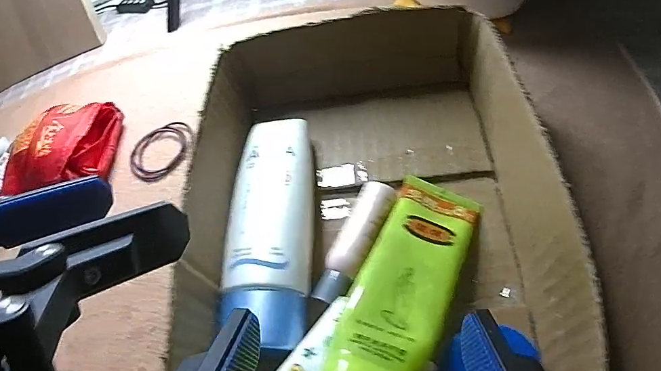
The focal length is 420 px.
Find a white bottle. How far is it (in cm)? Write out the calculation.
Pixel: (268, 235)
Opposite edges: (226, 230), (313, 238)
Apparent span = sqrt((313 - 226)^2 + (238 - 230)^2) = 87 px
True span ≈ 4.7 cm
Distance = focal length * true span / apparent span = 420 * 4.7 / 87 = 22.7 cm
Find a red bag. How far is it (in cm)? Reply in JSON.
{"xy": [68, 141], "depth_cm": 26.8}
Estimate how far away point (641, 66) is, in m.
0.283
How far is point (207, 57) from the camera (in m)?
0.352
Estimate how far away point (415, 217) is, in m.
0.214
